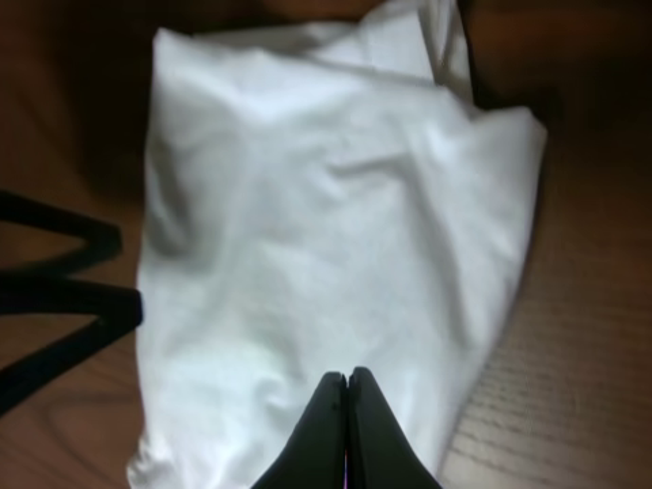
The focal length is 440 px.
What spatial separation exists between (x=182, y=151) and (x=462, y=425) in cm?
18.8

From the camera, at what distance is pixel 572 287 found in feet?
0.539

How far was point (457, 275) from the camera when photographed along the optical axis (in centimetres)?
18.0

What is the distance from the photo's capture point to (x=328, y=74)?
181 millimetres

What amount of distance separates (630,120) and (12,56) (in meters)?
0.330

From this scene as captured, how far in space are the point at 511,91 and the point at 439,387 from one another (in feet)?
0.412

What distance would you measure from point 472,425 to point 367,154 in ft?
0.415

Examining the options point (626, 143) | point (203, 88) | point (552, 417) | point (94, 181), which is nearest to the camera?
point (626, 143)

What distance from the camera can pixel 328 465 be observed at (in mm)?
58

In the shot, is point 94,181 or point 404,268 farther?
point 94,181

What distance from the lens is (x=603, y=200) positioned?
0.510 feet

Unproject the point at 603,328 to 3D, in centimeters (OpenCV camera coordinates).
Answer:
(10.6, 3.2, 16.2)

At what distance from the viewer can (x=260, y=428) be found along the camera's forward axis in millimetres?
235

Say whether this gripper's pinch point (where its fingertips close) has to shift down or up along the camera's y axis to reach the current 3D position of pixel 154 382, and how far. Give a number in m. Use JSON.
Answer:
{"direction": "down", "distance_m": 0.043}

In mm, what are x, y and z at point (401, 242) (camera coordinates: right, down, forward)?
(32, -1, 188)

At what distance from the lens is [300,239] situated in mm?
209

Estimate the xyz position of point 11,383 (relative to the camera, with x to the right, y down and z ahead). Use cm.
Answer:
(-10.3, 4.6, 14.9)

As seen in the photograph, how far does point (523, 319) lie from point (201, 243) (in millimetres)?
159

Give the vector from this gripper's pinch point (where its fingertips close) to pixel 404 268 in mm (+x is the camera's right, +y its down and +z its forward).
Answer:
(30, -24, 94)

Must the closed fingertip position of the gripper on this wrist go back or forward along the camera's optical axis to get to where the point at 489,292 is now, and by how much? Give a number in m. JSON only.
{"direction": "forward", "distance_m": 0.081}

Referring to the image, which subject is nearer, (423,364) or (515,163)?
(515,163)

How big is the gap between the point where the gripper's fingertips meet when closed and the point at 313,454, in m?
0.035

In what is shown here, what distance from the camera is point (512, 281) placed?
0.562 feet

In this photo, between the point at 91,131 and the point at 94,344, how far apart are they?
5.77 inches

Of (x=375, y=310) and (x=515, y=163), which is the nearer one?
(x=515, y=163)

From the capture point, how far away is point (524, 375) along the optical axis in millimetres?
176

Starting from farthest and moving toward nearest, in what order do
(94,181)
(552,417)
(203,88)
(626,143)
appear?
(94,181) → (203,88) → (552,417) → (626,143)
